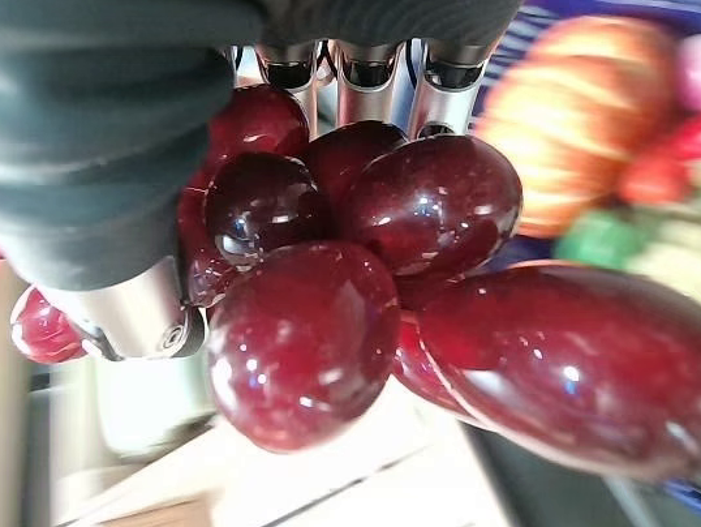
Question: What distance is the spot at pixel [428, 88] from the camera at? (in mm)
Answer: 117 millimetres.

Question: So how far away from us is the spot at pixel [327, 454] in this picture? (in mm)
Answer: 449 millimetres.

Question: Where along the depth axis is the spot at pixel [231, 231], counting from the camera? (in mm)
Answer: 80 millimetres.

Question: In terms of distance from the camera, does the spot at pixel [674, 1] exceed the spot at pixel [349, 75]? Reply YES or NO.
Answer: YES.

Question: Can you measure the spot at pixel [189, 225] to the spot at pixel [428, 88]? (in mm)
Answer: 75 millimetres.

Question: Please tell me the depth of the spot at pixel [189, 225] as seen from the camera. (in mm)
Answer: 88 millimetres.

